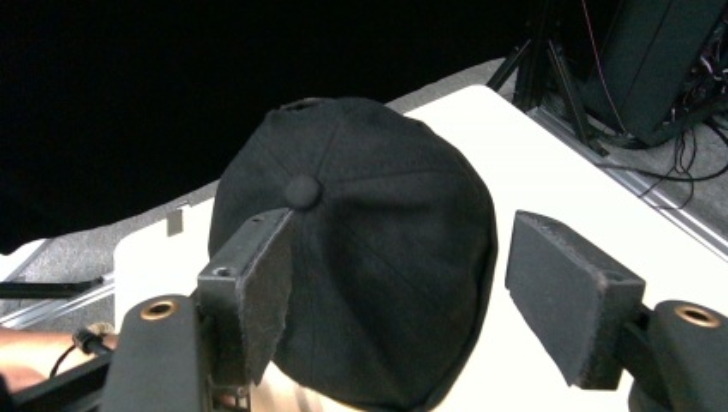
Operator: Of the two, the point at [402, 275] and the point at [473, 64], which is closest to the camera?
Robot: The point at [402, 275]
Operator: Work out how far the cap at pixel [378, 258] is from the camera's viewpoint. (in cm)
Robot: 17.5 centimetres
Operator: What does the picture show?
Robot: A gripper's two dark jaws sit on either side of a black cap lying on a white surface.
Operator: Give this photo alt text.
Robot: A black cap on a white table between two dark gripper jaws.
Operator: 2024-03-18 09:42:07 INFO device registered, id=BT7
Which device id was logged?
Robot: The logged device id is BT7.
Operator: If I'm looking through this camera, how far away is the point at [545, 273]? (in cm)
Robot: 8.4 centimetres
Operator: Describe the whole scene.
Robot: A black cap with a button on top rests on a white table, with gripper jaws on either side of it. Behind the table are a large black area, a grey floor and some dark equipment with cables. Part of someone's arm is visible at the lower left.
